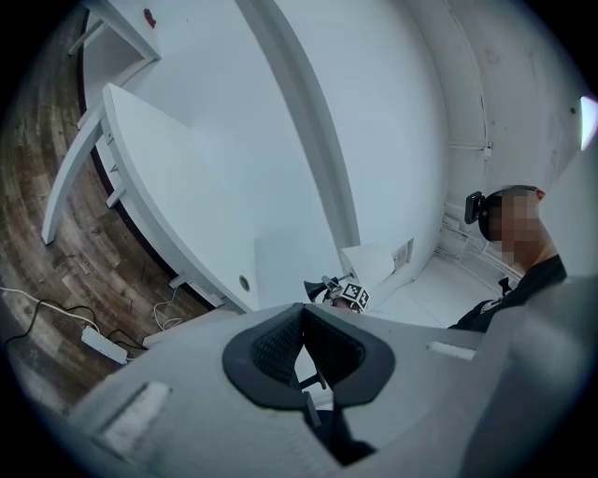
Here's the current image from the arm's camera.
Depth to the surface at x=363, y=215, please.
about 95.5 cm
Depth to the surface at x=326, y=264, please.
about 124.4 cm
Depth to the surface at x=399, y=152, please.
about 84.8 cm
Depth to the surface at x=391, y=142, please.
about 79.2 cm
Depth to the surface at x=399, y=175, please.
about 93.0 cm
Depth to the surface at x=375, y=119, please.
about 68.8 cm
